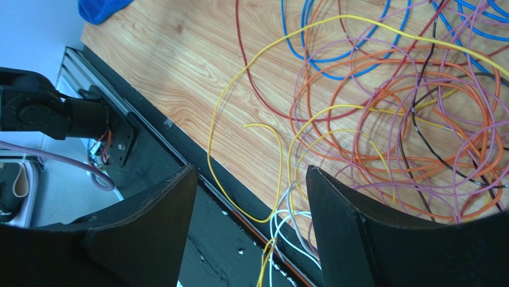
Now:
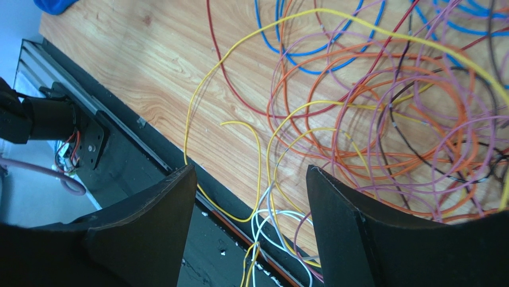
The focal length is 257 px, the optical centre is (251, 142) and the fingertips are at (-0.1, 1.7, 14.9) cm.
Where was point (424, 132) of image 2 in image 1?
[447, 137]
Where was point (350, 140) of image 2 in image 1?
[372, 143]
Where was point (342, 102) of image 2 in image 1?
[363, 106]
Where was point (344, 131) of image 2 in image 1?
[366, 135]
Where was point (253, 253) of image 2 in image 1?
[269, 253]
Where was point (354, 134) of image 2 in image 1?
[375, 138]
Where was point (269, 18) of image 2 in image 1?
[294, 26]
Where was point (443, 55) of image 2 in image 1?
[468, 61]
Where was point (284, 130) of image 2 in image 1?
[305, 133]
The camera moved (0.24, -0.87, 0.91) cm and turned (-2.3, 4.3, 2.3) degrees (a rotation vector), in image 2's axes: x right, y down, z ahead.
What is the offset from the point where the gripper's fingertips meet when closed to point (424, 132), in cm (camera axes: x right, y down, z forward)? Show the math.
Match in image 1: (447, 137)
Lens distortion: small
Corrected for the turn = (447, 137) rotated by (2.3, -4.3, -2.3) degrees = (418, 120)
Shift in y = 120 − 132 = -12 px
Pixels from centre = 120 − 142 = -22 px
Depth = (focal length × move down − pixels from centre × move ahead) / shift = (257 × (-0.87) − (-22) × 0.91) / (-12) = (-223.59 − (-20.02)) / (-12) = -203.57 / (-12) = 17.0 cm
Right of the camera ≈ 11.6 cm
Down from the camera ≈ -0.7 cm
From the fingertips = (right, down, depth) − fingertips = (11.6, -0.7, 17.0) − (-0.1, 1.7, 14.9) = (11.7, -2.4, 2.1) cm
Would the fingertips close on that exact spot? no
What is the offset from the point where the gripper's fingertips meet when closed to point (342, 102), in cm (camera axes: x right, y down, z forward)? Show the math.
Match in image 1: (363, 106)
Lens distortion: small
Corrected for the turn = (363, 106) rotated by (2.3, -4.3, -2.3) degrees = (340, 93)
Shift in y = 93 − 102 = -9 px, too small to triangulate
Depth by eye ≈ 19.1 cm
Right of the camera = (x − centre x) × depth / focal length = (342 − 251) × 19.1 / 257 = 6.8 cm
Down from the camera = (y − centre y) × depth / focal length = (102 − 142) × 19.1 / 257 = -3.0 cm
From the fingertips = (right, down, depth) − fingertips = (6.8, -3.0, 19.1) − (-0.1, 1.7, 14.9) = (6.9, -4.7, 4.2) cm
Would the fingertips close on that exact spot? no
